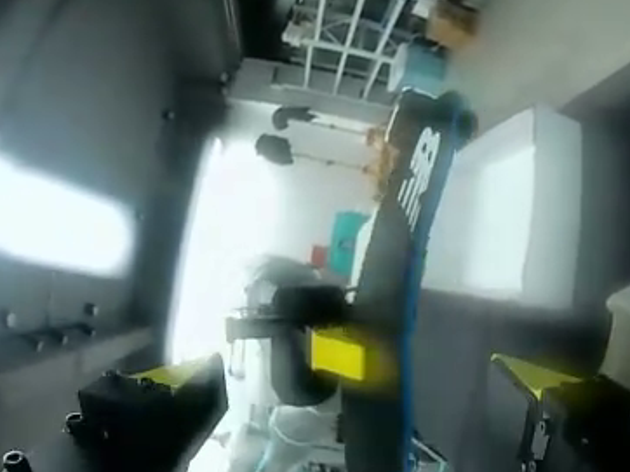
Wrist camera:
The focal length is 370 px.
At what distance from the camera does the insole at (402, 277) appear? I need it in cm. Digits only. 18
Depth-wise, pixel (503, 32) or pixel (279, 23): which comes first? pixel (503, 32)
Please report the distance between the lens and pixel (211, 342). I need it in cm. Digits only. 453
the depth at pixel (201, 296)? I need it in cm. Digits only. 461
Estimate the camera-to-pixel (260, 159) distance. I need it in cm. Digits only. 480
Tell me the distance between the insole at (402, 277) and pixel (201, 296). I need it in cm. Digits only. 476
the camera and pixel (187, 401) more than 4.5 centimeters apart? yes
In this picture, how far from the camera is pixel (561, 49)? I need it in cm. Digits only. 145
